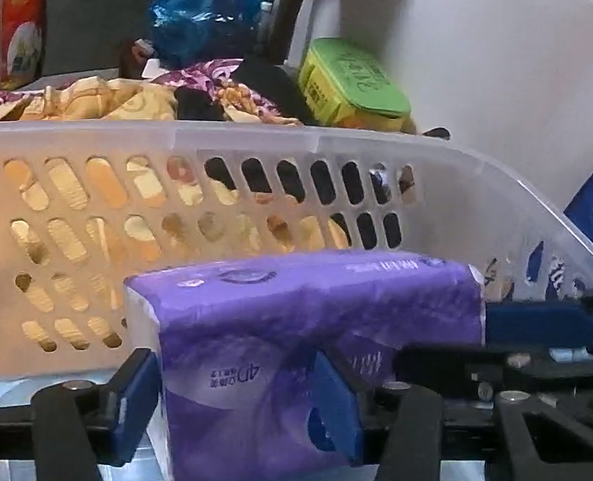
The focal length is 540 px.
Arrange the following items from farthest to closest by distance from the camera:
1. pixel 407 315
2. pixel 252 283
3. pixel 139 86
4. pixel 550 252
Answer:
pixel 139 86, pixel 550 252, pixel 407 315, pixel 252 283

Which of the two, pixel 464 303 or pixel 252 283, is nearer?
pixel 252 283

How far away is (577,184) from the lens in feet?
2.54

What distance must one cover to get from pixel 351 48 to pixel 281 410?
1163mm

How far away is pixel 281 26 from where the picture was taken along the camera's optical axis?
56.91 inches

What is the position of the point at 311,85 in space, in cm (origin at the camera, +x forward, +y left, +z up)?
(114.2, -3.8, 33.9)

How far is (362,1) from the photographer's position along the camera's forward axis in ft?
4.03

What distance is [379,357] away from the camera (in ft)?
0.57

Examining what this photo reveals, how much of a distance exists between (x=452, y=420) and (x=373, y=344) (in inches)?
2.70

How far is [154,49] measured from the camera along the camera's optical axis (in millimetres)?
1392

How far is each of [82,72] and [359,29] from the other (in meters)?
1.57

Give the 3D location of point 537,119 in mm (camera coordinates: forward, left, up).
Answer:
(831, -413, 202)

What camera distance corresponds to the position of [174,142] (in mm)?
208

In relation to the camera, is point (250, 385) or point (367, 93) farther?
point (367, 93)

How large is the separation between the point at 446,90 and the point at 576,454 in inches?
40.74

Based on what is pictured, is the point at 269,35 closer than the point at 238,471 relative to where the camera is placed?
No

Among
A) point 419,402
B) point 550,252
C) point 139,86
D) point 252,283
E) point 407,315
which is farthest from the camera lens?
point 139,86

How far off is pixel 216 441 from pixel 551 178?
2.721 feet

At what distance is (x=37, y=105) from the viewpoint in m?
0.98

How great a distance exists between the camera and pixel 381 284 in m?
0.18

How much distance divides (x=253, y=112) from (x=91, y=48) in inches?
64.48

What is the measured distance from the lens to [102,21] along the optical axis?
7.309 feet

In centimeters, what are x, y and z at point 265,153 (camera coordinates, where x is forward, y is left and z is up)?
(22.7, 1.3, 3.7)
